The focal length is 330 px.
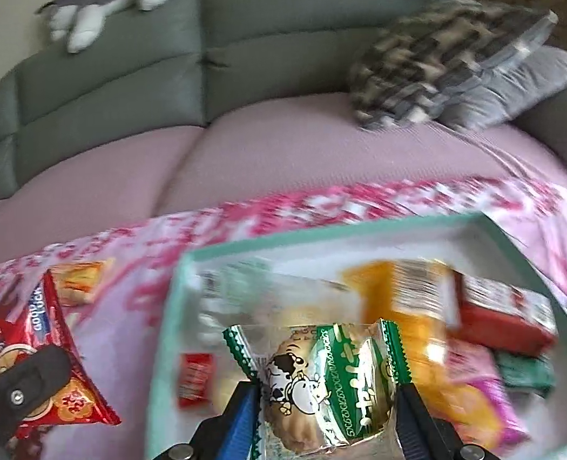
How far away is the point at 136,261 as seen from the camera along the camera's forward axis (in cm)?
35.6

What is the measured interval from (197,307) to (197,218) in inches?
6.36

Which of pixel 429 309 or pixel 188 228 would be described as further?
pixel 188 228

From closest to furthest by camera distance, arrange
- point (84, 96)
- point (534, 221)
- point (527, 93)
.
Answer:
1. point (534, 221)
2. point (527, 93)
3. point (84, 96)

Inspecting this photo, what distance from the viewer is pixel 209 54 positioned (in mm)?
919

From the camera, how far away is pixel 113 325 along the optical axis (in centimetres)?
28.2

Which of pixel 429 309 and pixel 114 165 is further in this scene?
pixel 114 165

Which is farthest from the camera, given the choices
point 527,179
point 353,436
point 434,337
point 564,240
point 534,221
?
point 527,179

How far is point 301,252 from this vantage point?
1.000ft

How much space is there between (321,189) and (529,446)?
35.6 cm

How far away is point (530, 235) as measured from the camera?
29.8cm

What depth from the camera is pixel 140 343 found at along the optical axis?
0.848 feet

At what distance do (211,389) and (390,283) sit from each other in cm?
13.4

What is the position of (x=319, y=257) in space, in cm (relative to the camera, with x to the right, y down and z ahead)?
(3.4, 2.5, 30.5)

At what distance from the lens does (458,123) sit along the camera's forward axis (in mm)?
521

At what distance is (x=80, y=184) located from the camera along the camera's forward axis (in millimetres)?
663

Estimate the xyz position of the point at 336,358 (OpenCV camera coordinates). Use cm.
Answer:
(1.9, 4.6, 11.1)

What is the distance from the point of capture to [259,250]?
11.95 inches

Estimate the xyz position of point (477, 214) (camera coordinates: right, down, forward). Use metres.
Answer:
(0.191, -0.023, 0.293)

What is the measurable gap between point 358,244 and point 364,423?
0.720ft

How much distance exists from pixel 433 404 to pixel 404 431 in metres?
0.071

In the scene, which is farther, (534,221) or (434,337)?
(534,221)

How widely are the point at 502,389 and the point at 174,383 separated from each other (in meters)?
0.214
